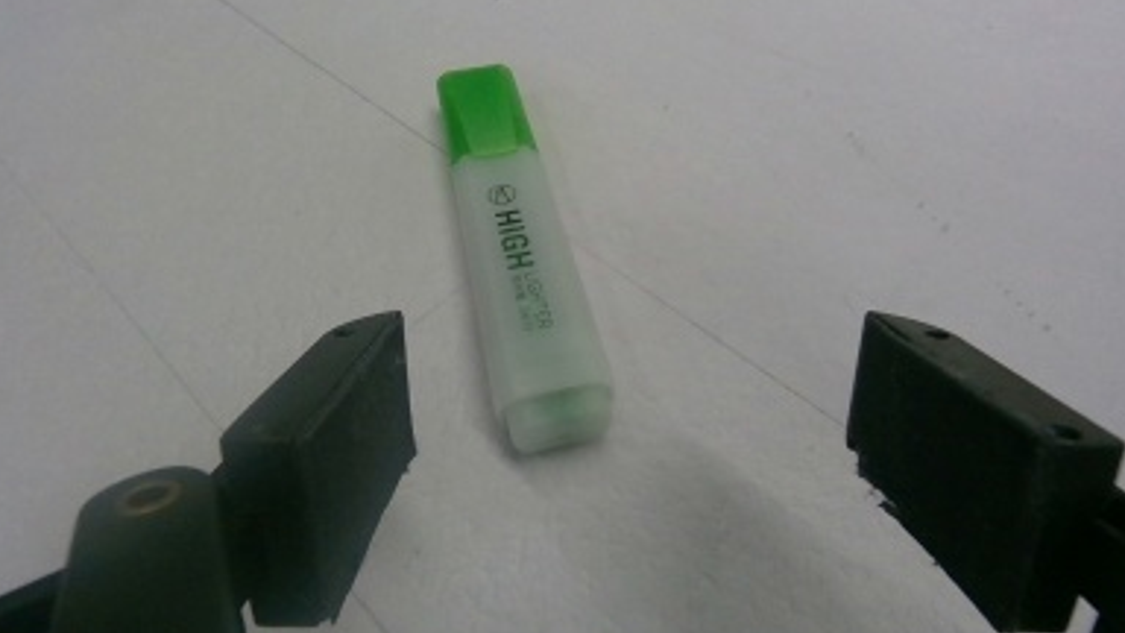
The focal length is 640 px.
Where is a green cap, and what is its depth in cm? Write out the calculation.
Location: (481, 104)
Edges: (446, 118), (521, 105)
Size in pixels = √((521 - 446)² + (118 - 105)²) = 76 px
True size ≈ 2.2 cm
Distance = focal length · true size / size in pixels = 640 · 2.2 / 76 = 18.5 cm
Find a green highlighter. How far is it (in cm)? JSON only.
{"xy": [549, 382], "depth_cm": 13.1}
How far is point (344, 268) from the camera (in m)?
0.167
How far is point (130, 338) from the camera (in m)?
0.155
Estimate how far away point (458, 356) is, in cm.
15.1
